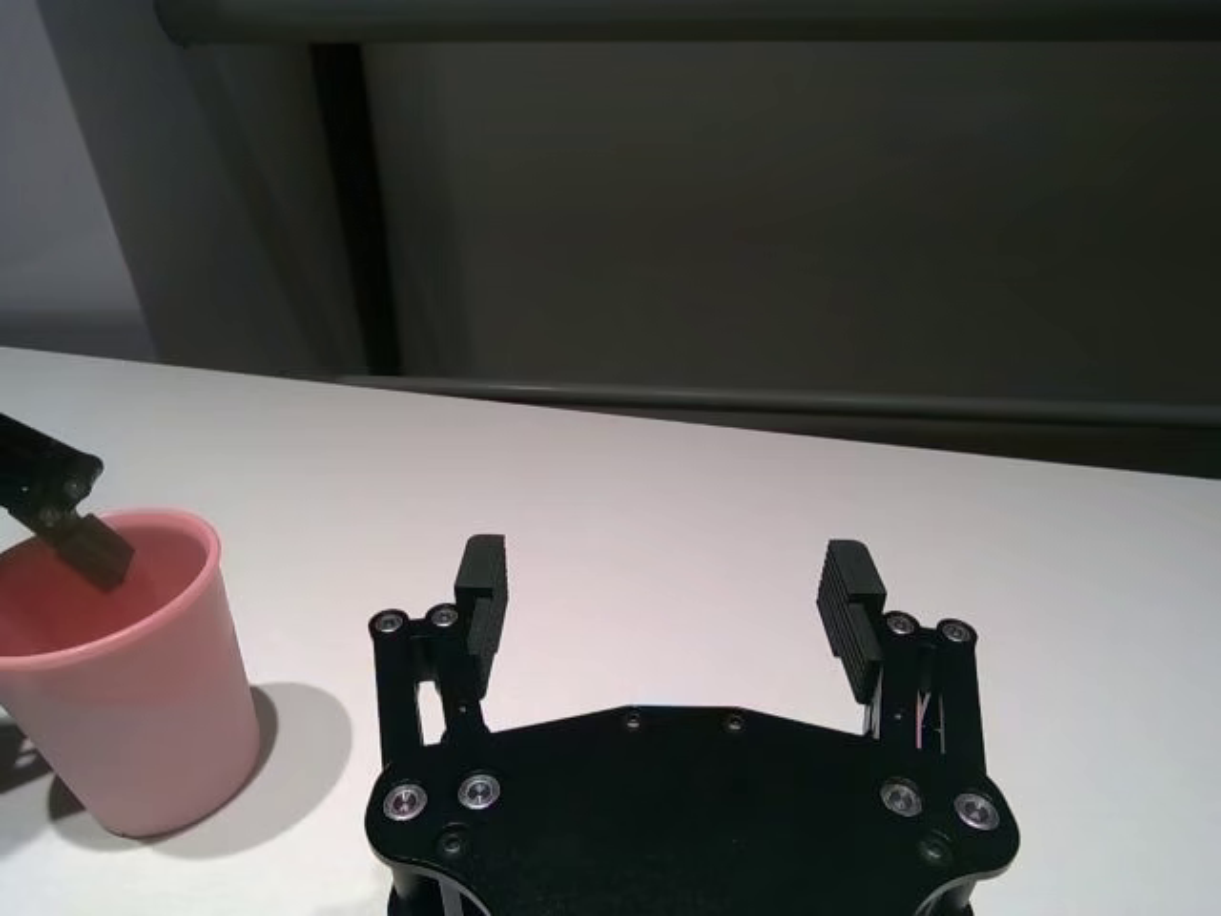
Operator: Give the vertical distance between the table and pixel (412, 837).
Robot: 126 millimetres
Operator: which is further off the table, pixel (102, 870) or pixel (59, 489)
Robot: pixel (59, 489)
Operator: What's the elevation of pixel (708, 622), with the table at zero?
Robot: 0 millimetres
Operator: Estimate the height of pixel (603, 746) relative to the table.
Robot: 126 millimetres
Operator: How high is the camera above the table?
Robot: 219 millimetres
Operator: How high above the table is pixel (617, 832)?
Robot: 126 millimetres
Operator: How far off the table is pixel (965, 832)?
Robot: 125 millimetres
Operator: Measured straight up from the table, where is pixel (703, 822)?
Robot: 126 millimetres
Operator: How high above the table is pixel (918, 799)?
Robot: 125 millimetres
